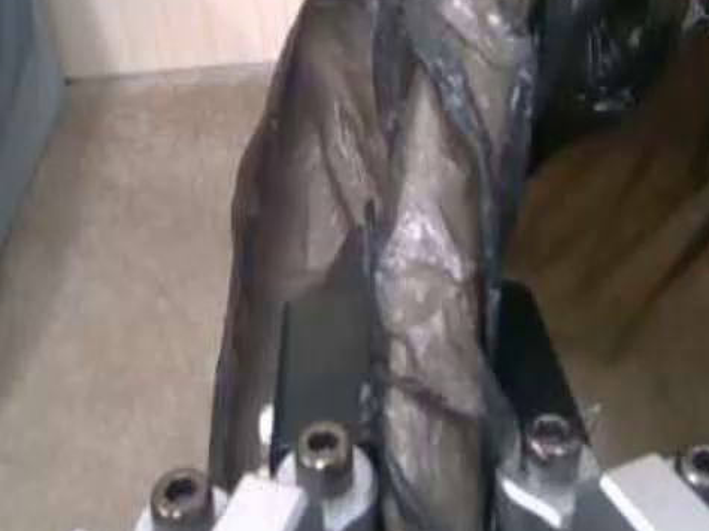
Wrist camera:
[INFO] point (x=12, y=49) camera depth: 72.4 centimetres.
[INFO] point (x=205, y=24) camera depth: 88.3 centimetres.
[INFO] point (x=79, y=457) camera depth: 62.2 centimetres.
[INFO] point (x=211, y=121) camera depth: 86.8 centimetres.
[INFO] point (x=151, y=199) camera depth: 79.6 centimetres.
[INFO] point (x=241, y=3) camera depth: 86.6 centimetres.
